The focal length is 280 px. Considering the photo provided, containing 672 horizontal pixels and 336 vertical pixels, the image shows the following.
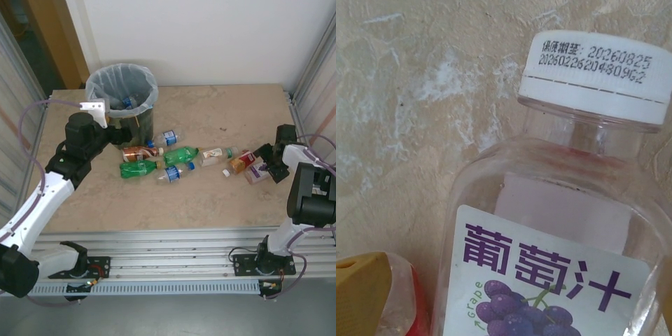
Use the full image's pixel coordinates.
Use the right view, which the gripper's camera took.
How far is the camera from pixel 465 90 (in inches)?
4.53

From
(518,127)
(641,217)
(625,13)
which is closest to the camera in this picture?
(641,217)

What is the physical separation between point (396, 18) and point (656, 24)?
102 mm

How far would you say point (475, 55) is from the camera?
0.362ft

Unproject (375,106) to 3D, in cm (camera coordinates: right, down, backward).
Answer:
(-6.0, -2.9, -13.2)

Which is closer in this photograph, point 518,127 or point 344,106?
point 518,127

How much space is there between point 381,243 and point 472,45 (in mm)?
112

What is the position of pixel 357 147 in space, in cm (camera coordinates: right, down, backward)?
(-7.3, -1.0, -14.2)

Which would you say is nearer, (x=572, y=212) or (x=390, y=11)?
(x=572, y=212)

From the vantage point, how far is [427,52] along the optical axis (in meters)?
0.117

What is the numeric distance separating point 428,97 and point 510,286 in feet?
0.279

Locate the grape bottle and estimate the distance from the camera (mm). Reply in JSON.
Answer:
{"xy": [564, 231], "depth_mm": 67}

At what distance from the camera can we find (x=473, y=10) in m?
0.106

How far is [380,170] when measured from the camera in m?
0.140

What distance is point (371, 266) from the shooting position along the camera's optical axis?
86 millimetres

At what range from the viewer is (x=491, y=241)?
0.250 ft

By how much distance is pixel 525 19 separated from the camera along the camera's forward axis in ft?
0.330

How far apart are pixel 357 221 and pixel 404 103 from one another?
0.073 m
